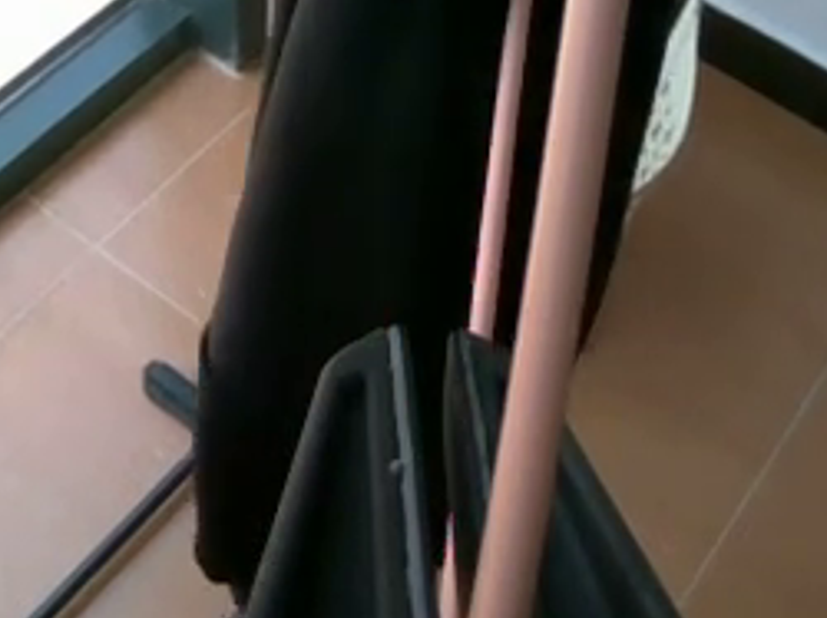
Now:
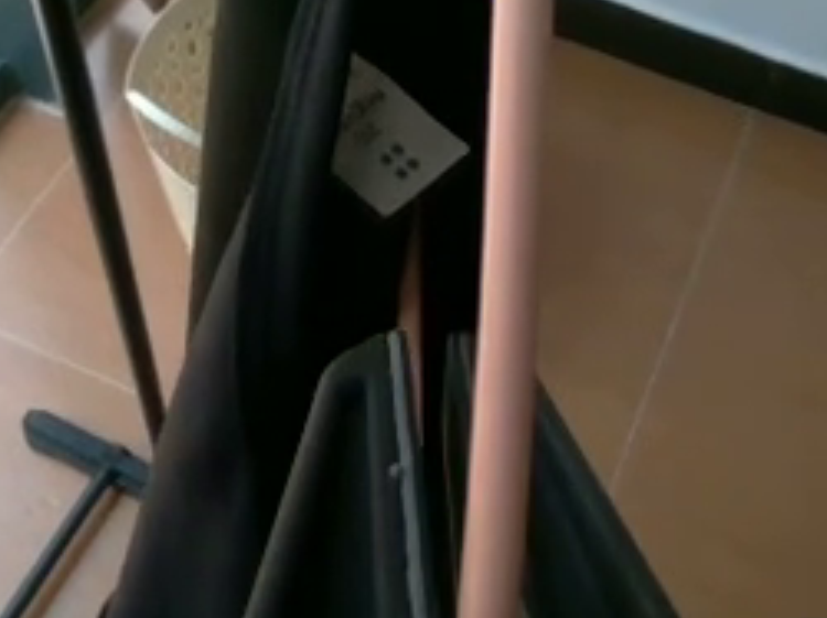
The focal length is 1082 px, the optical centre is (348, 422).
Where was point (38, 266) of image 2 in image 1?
[187, 218]
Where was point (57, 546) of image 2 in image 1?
[155, 500]
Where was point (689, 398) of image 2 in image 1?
[810, 478]
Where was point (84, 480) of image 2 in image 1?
[189, 441]
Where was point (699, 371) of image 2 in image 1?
[825, 453]
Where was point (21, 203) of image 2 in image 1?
[180, 155]
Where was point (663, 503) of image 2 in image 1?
[762, 580]
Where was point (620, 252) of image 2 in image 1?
[767, 316]
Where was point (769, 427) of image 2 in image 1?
out of view
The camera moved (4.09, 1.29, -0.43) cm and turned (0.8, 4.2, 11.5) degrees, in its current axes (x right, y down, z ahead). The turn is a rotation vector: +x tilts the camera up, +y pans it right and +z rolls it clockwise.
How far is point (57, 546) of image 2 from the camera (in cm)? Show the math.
In image 1: (155, 500)
Lens distortion: small
Corrected for the turn = (155, 500) rotated by (-0.8, -4.2, -11.5) degrees = (94, 562)
Shift in x = 94 - 57 = 37 px
Pixels from centre = 94 - 348 = -254 px
Depth = (focal length * move right - pixels from centre * move ahead) / shift = (1082 * 4.09 - (-254) * (-0.43)) / 37 = (4425.38 - 109.22) / 37 = 4316.16 / 37 = 116.7 cm
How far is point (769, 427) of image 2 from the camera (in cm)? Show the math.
In image 1: out of view, so can't triangulate
Estimated depth: about 129.1 cm
